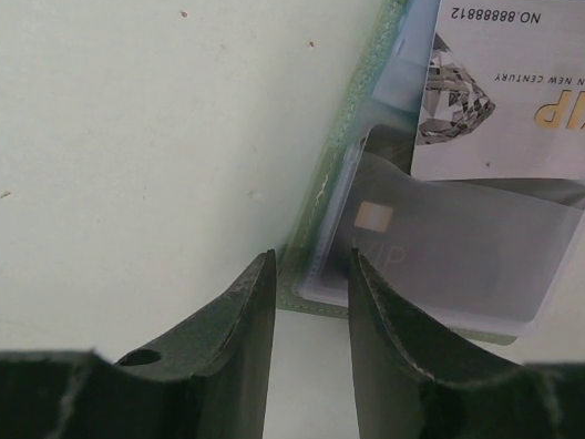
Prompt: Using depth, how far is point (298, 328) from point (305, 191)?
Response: 5.4cm

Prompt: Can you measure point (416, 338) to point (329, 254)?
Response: 7.0cm

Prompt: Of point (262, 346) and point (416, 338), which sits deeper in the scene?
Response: point (262, 346)

